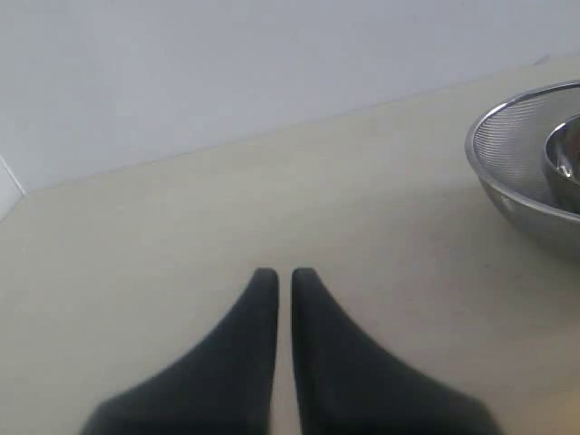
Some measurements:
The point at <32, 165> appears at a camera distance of 694 mm.
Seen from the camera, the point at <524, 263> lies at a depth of 341 mm.
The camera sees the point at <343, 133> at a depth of 613 mm.
